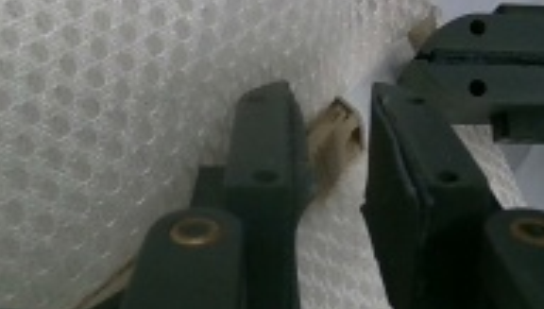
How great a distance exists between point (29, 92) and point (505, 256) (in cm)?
6.1

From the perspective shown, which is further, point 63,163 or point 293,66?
point 293,66

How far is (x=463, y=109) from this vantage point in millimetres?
119

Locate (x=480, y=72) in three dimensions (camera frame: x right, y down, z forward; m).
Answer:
(0.039, -0.016, 0.115)

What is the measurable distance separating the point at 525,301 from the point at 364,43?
7.0 centimetres

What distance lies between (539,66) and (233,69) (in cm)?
6.1

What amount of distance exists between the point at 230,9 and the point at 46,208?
0.041 m

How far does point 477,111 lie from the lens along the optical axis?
0.390ft

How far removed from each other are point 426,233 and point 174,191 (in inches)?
1.36

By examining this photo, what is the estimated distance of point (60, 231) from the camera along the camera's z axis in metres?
0.085

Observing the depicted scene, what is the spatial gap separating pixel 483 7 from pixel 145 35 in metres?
0.101

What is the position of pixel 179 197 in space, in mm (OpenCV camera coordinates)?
(-13, 6, 87)

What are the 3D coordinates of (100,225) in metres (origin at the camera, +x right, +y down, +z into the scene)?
(-0.023, 0.009, 0.084)

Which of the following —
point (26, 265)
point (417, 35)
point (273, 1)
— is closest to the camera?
point (26, 265)

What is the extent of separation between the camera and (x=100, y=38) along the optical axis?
0.281 ft

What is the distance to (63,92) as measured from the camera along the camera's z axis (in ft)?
0.273

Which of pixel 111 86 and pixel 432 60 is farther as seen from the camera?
pixel 432 60

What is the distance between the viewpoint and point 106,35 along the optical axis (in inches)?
3.39

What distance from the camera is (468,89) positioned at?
0.117m

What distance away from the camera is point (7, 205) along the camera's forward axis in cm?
8.1

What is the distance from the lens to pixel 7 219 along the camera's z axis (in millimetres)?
81

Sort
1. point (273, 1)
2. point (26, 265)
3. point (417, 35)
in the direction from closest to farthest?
point (26, 265), point (273, 1), point (417, 35)

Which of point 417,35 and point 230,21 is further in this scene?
point 417,35
